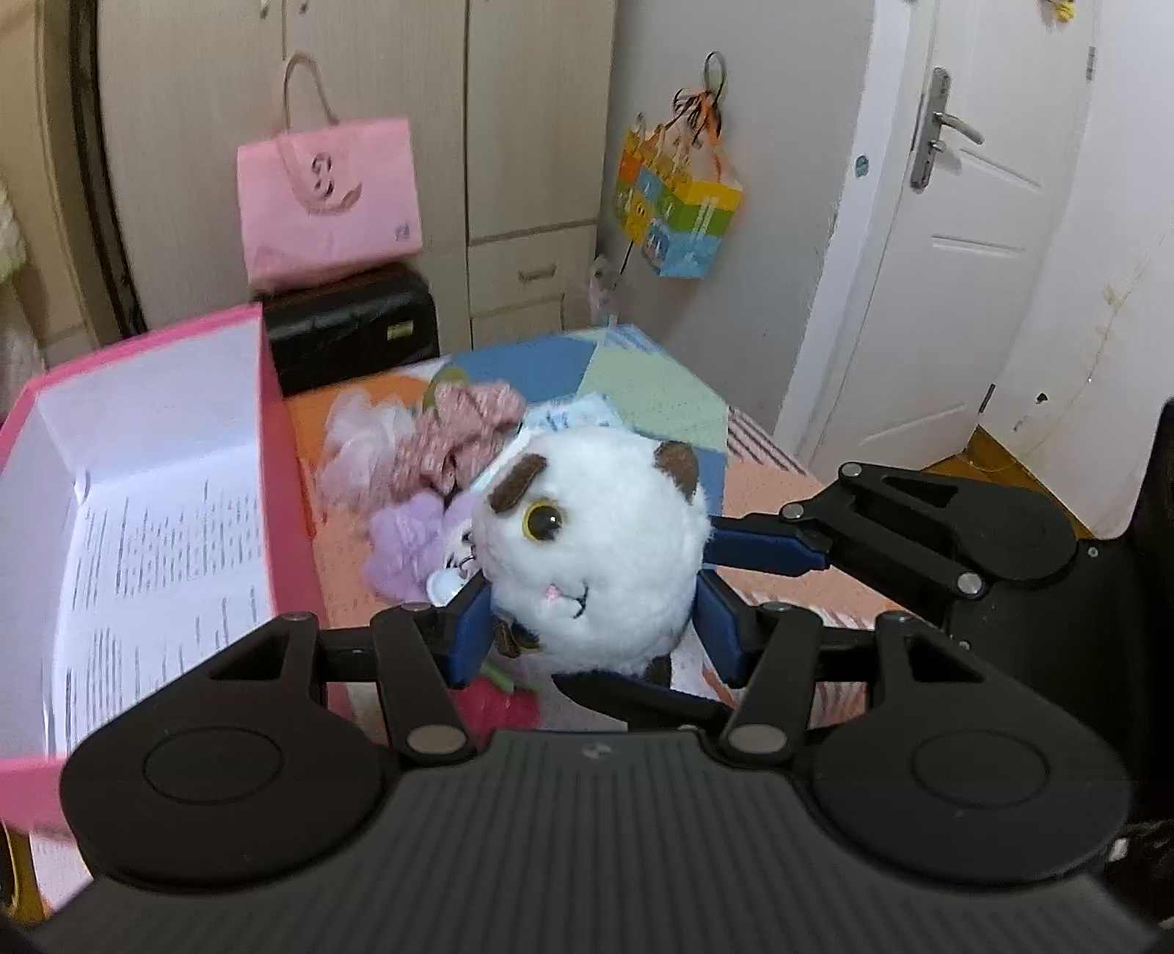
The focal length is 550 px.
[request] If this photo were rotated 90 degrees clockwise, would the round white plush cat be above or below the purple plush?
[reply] Below.
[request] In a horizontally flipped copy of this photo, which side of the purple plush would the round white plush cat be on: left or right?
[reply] Left.
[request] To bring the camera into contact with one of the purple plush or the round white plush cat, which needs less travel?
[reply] The round white plush cat.
